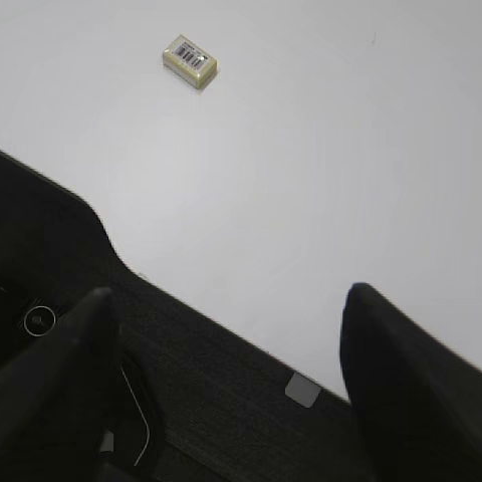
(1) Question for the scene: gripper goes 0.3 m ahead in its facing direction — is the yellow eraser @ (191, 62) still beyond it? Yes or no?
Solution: no
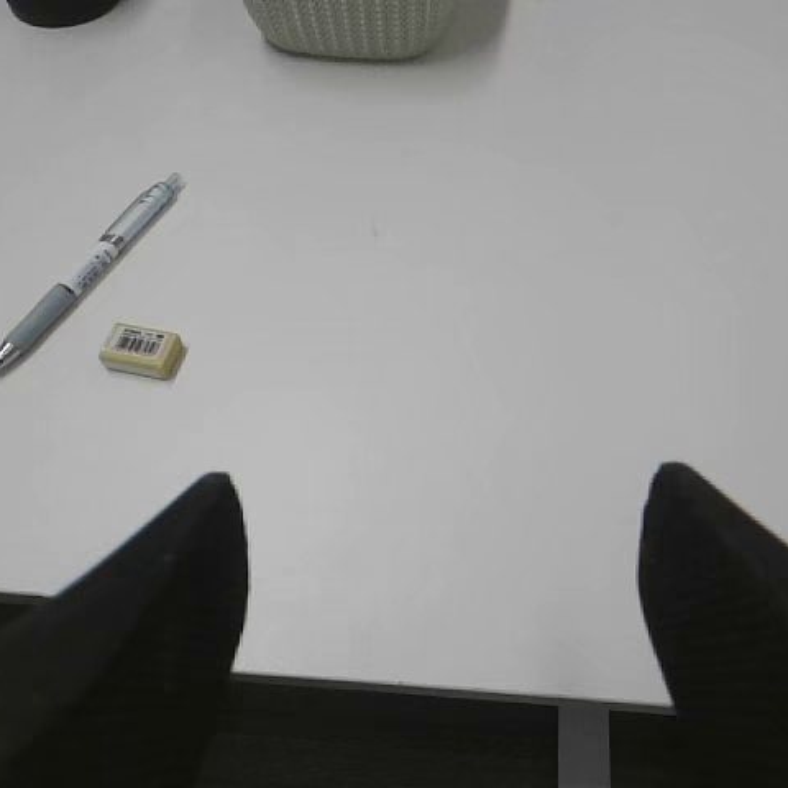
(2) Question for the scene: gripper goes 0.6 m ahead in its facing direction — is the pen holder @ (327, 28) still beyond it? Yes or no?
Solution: no
